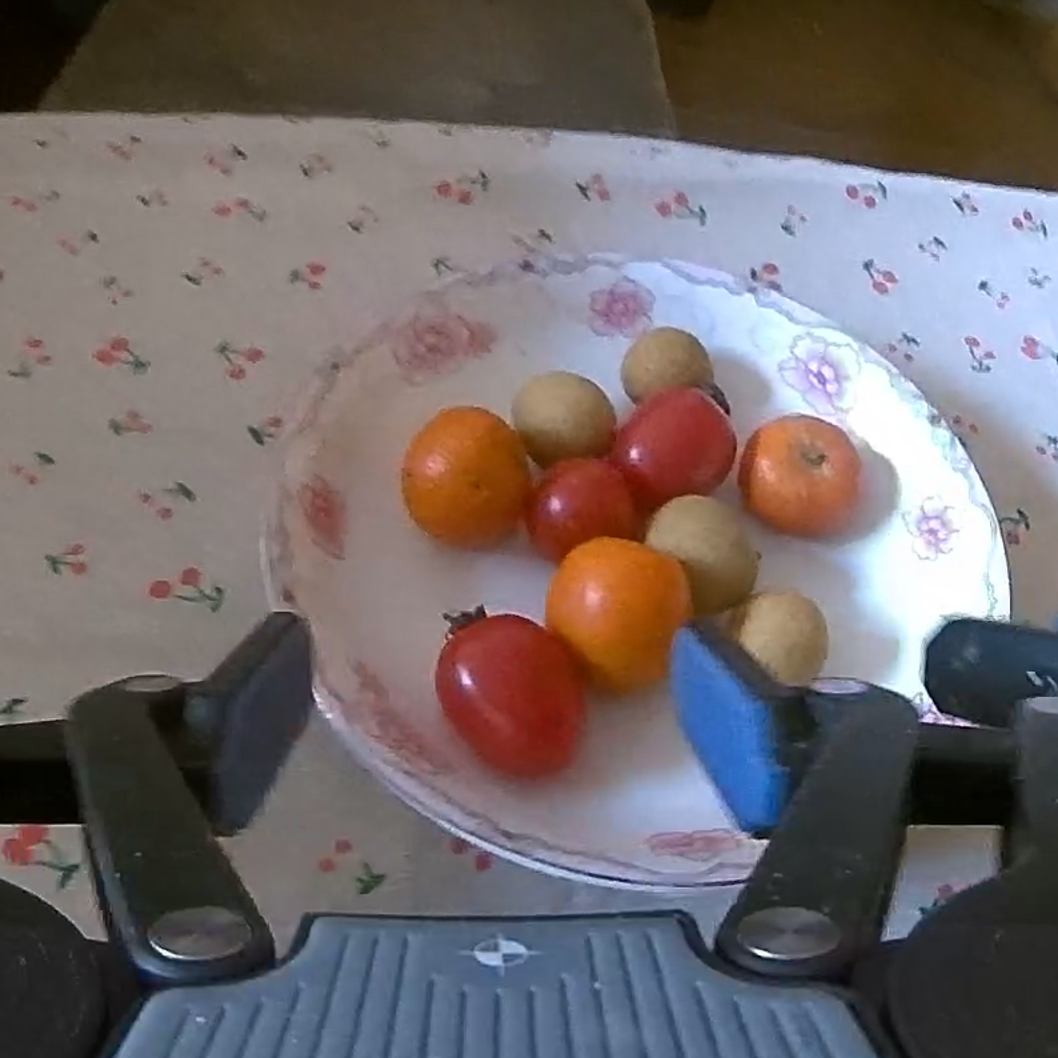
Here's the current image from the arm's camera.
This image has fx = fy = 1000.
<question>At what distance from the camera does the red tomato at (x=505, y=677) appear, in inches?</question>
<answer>About 7.9 in.</answer>
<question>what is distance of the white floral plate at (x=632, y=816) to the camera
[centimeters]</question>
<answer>About 20.4 cm.</answer>
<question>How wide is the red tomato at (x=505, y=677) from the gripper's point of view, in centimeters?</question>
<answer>About 3.2 cm.</answer>
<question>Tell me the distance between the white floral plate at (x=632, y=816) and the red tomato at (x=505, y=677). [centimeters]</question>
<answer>About 4.3 cm.</answer>
